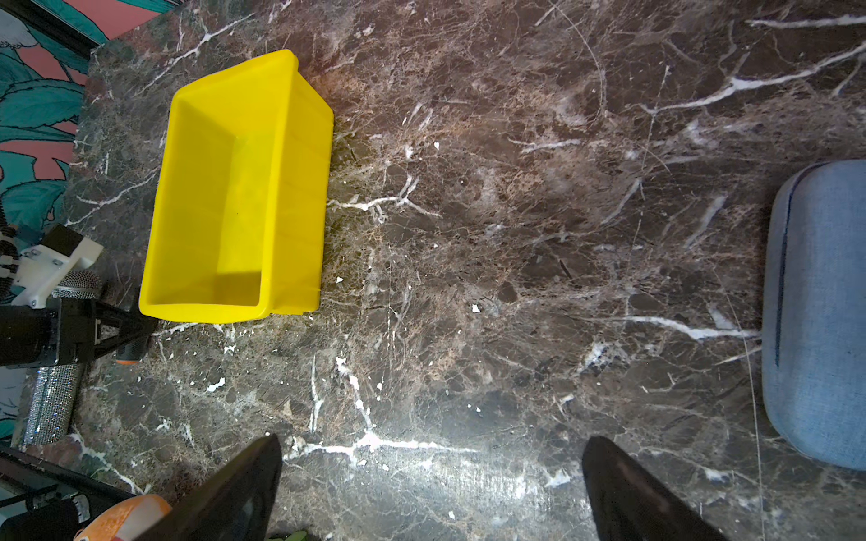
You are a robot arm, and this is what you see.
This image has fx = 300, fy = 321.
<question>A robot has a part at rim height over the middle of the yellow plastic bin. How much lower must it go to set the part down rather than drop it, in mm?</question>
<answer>Around 68 millimetres</answer>
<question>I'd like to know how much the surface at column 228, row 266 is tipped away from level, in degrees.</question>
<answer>Around 5°</answer>
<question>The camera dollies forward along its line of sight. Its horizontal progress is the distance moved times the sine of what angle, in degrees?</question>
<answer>Around 22°</answer>
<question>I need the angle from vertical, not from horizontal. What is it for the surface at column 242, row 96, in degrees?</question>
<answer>Around 12°</answer>
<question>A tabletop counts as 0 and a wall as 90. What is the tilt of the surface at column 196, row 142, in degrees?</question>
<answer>Around 83°</answer>
